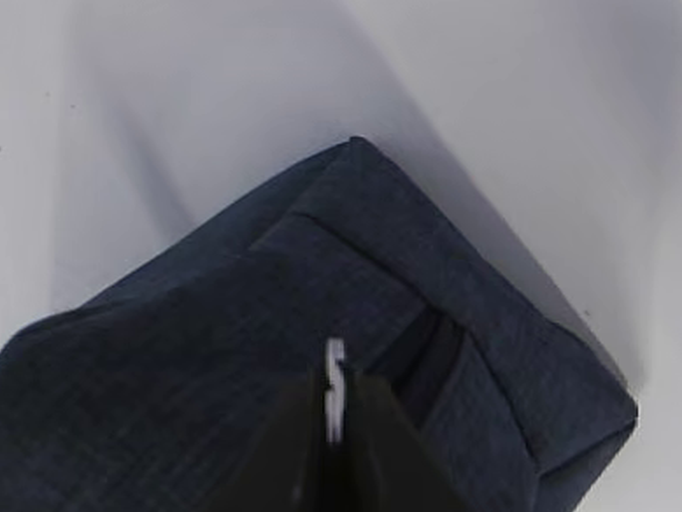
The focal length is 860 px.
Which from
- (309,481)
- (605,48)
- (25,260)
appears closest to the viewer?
(309,481)

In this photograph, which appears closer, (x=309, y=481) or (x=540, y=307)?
(x=309, y=481)

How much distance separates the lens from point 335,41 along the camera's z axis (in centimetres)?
29.3

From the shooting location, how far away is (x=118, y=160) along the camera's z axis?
1.102 ft

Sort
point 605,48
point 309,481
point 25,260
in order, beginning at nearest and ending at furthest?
point 309,481, point 605,48, point 25,260

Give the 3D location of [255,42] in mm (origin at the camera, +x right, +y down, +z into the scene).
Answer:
(-30, -75, 304)

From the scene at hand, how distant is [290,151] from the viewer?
0.309 meters

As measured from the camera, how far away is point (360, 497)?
3.54 inches

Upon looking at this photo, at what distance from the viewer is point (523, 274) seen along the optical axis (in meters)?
0.288

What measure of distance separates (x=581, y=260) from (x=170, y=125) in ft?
0.515

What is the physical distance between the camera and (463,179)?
28.8 centimetres

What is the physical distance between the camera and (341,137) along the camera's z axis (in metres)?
0.300

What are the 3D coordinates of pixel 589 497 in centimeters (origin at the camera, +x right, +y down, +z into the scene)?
(8.6, 8.3, 29.8)

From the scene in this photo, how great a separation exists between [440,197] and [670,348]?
8.8cm

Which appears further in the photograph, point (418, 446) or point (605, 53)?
point (605, 53)

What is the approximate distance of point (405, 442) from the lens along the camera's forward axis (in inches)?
3.84

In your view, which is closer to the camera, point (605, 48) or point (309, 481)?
point (309, 481)

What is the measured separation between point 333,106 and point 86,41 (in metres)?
0.103

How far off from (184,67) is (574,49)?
0.454 ft

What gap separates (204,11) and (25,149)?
100 mm

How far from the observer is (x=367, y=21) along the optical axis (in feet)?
0.943

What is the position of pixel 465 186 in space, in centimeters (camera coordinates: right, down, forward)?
(4.2, -2.3, 28.9)

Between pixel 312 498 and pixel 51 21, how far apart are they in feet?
0.950
